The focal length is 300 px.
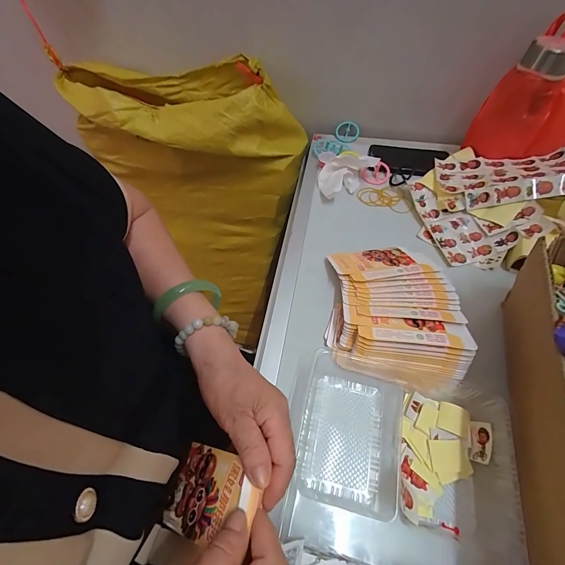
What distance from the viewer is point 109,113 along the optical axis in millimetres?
537

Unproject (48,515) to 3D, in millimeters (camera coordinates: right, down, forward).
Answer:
(-127, 126, 162)

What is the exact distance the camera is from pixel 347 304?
0.39 m

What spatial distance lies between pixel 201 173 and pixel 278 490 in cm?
59.9

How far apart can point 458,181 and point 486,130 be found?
0.298ft

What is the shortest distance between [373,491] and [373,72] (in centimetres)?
51.9

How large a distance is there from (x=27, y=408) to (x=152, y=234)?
0.22 metres

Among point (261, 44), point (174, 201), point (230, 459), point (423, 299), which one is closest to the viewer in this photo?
point (230, 459)

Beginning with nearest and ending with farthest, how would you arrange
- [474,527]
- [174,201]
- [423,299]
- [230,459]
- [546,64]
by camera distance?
[230,459], [474,527], [423,299], [546,64], [174,201]

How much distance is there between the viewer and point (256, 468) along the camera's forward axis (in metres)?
0.23

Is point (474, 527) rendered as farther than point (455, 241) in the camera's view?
No

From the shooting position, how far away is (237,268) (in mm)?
832

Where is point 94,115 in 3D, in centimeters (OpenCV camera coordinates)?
(-34.9, -31.0, 55.3)

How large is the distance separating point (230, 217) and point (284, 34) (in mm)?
370

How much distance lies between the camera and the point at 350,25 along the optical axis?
31.9 cm

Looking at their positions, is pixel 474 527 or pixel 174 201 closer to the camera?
pixel 474 527

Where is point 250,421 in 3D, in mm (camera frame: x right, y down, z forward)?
(-26, 113, 243)

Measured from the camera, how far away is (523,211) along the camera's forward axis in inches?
17.99

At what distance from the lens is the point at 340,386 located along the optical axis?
0.36 m

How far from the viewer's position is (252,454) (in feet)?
0.77

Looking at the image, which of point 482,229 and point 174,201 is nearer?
point 482,229

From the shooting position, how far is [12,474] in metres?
0.15

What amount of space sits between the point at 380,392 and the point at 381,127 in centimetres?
53.6
